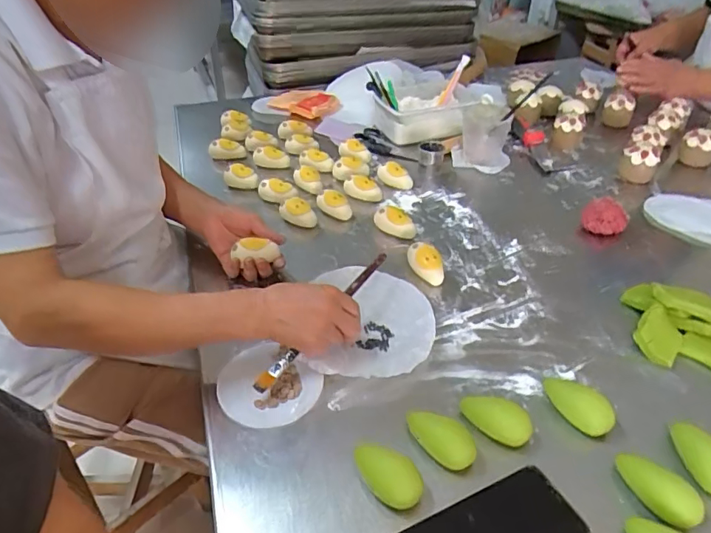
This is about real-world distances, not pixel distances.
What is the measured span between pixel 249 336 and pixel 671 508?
0.418 meters

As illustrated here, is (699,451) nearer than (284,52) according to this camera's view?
Yes

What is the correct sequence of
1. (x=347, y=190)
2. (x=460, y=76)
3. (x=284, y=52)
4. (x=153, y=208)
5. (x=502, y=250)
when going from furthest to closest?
(x=284, y=52) > (x=460, y=76) > (x=347, y=190) > (x=502, y=250) > (x=153, y=208)

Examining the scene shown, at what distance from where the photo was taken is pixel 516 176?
3.118 ft

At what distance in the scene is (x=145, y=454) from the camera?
621 millimetres

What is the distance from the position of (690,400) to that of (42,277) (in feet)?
2.206

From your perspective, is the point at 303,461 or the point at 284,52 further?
the point at 284,52

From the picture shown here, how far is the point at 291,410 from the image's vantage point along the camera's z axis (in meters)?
0.543

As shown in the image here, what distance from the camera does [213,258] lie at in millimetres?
765

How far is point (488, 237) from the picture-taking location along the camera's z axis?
79.9cm

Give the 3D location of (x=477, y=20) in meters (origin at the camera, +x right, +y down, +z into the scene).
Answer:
(0.298, -0.604, 1.272)

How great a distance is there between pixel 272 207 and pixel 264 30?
0.611 m

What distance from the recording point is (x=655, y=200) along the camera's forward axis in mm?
878

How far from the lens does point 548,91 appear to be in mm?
1130

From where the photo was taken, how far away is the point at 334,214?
2.741 ft

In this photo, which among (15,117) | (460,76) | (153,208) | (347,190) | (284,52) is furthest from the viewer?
(284,52)

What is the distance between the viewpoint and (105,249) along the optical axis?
600mm

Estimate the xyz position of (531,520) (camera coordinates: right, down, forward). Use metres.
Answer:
(0.150, 0.216, 0.443)

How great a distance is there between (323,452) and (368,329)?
18.0cm

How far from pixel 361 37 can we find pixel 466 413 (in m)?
0.970

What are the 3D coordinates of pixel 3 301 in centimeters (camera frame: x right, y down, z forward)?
(-32.2, 3.2, 45.4)

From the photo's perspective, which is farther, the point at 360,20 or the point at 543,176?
the point at 360,20

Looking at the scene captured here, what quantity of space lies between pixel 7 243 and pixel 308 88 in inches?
38.19
